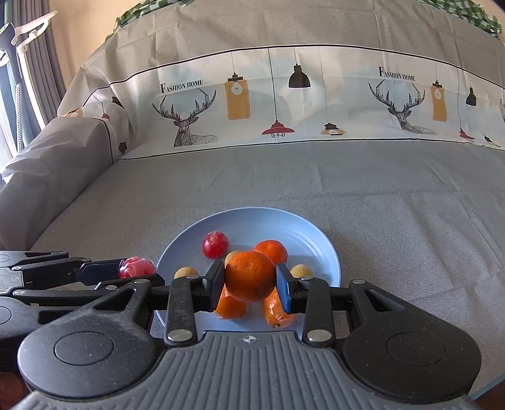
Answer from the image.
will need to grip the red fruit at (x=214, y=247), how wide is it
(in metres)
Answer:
0.030 metres.
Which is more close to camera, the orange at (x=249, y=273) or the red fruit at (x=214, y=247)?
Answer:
The orange.
